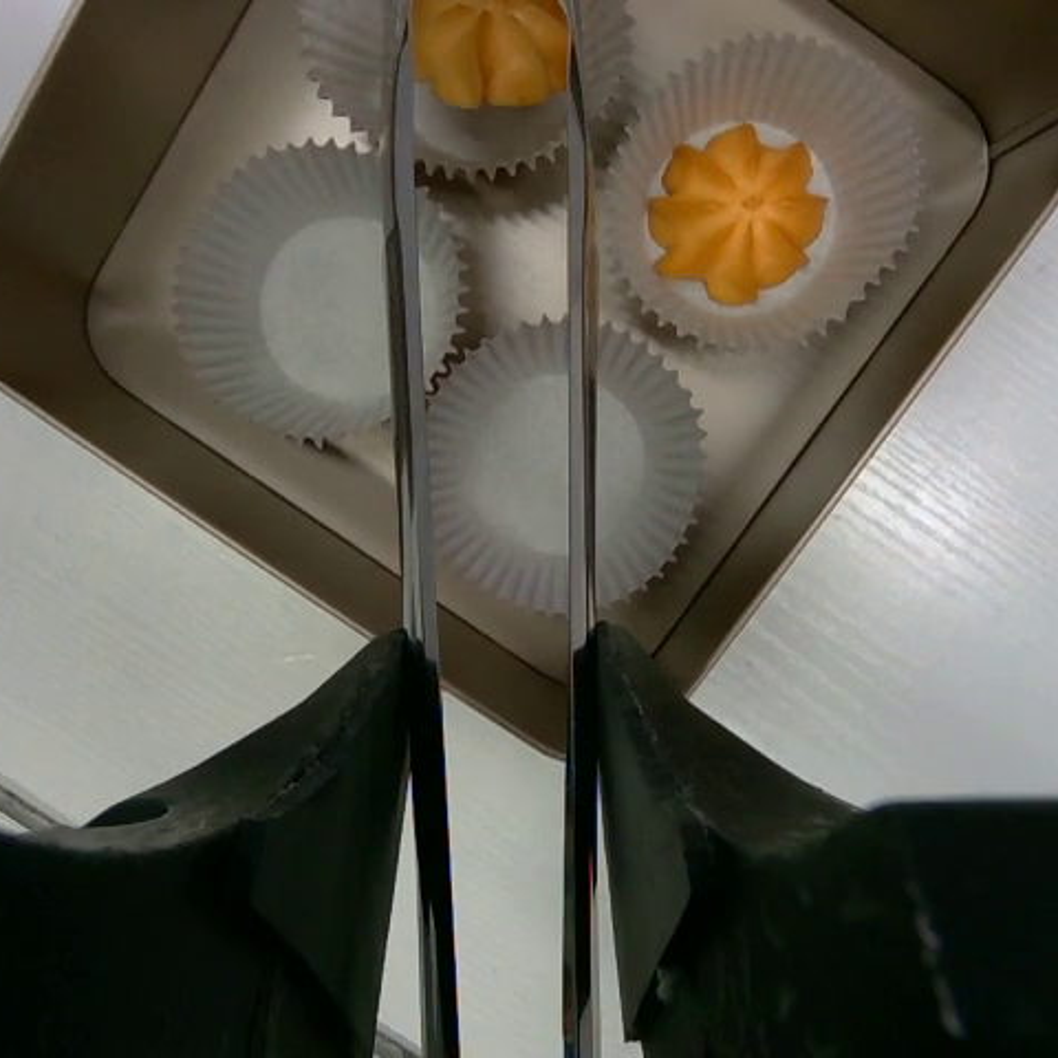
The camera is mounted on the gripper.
* **width across the paper cup at [799, 89]:** 0.069 metres
